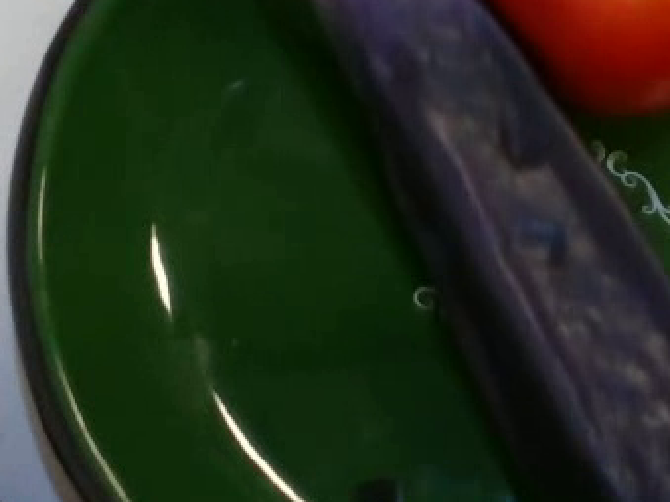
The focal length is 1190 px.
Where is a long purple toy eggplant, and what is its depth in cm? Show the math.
Position in the image: (562, 287)
Endpoints: (427, 265), (606, 180)
Size in the image = sqrt((606 - 427)**2 + (265 - 180)**2) = 198 px
Physical size ~ 4.2 cm
Depth = focal length * physical size / size in the image = 1190 * 4.2 / 198 = 25.2 cm
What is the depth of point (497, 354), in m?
0.24
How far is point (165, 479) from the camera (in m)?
0.24
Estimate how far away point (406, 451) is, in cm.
26.1
